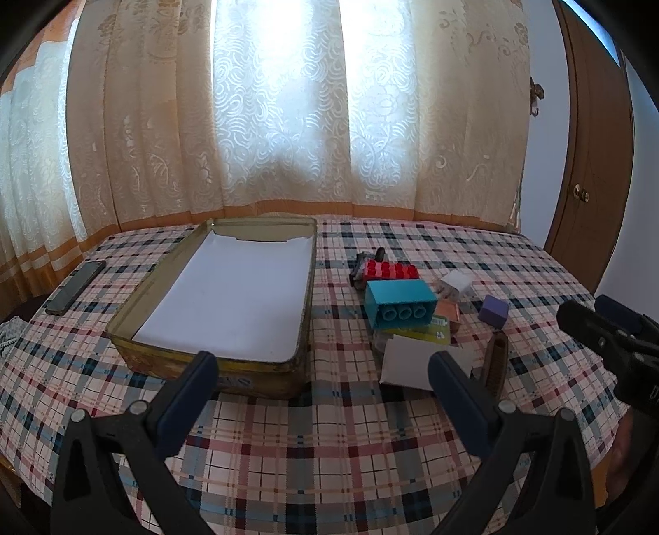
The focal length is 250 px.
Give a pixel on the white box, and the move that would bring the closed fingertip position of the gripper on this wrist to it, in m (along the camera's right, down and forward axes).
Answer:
(416,362), offset (0.077, 0.032, 0.059)

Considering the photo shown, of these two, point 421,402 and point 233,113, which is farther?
point 233,113

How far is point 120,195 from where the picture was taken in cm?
43.8

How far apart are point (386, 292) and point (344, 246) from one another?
21.5cm

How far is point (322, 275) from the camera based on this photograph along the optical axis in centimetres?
35.6

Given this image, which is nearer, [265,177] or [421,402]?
[421,402]

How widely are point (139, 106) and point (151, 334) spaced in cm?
48.0

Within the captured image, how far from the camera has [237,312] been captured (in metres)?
0.28

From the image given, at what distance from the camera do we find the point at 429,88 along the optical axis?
369 millimetres

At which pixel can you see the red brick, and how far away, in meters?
(389, 271), 0.268 meters

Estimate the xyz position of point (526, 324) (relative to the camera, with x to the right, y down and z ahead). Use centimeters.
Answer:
(29.1, 6.1, 26.8)

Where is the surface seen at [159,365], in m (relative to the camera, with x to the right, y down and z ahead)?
(-0.143, 0.074, 0.180)

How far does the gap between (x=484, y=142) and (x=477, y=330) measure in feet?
1.45

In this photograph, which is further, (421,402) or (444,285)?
(444,285)

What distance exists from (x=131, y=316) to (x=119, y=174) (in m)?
0.43

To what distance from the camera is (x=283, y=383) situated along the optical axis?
17.8 centimetres

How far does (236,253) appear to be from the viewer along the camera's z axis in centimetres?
38.1

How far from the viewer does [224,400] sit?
0.617ft

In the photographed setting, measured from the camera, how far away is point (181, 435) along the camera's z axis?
0.06 meters
